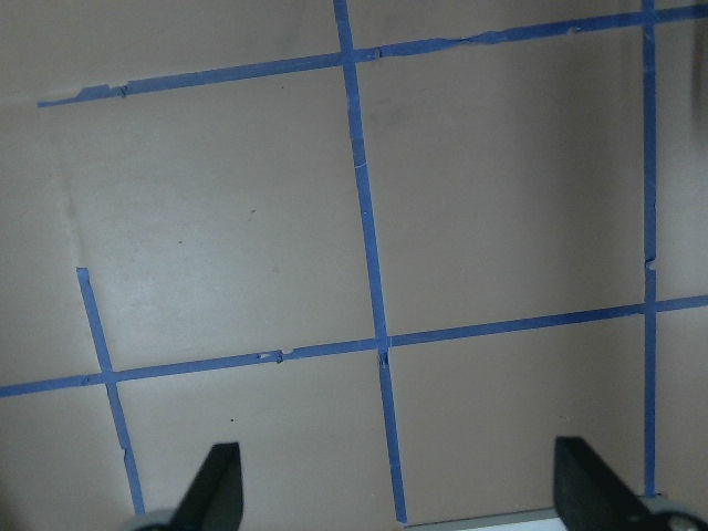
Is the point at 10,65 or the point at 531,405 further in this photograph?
the point at 531,405

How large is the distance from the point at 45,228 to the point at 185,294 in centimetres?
12.7

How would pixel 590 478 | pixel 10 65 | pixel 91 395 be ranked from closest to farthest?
pixel 590 478
pixel 10 65
pixel 91 395

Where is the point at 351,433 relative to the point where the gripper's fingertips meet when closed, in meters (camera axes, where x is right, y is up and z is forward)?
(-0.016, -0.097, 0.316)

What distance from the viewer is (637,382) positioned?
18.45 inches

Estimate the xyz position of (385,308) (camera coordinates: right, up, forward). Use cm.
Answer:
(2.6, -3.7, 45.0)

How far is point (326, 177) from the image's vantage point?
0.425m

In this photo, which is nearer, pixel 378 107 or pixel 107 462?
pixel 378 107

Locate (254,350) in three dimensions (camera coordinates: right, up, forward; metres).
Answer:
(-0.090, -0.075, 0.457)

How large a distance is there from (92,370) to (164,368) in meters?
0.064

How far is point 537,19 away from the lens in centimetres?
40.0

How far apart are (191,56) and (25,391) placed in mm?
330

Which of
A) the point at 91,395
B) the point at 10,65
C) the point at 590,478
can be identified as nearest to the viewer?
the point at 590,478

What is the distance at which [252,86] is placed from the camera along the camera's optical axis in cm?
40.8

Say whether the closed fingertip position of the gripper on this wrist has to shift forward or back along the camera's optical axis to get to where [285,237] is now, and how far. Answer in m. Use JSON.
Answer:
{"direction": "forward", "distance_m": 0.275}

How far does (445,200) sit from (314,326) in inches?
6.17

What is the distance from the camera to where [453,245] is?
438 millimetres

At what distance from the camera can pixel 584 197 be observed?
16.98 inches

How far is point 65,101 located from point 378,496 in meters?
0.440

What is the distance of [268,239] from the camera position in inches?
17.13

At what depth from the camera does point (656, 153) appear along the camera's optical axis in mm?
424

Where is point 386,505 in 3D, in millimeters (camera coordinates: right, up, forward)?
(29, -230, 493)

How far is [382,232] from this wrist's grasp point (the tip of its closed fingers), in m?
0.288

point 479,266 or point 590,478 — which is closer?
point 590,478

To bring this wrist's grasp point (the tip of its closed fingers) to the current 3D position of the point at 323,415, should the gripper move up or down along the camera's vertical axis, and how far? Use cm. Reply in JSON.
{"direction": "down", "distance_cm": 8.0}

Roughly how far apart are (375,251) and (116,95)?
0.796 ft

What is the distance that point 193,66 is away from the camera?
0.404 m
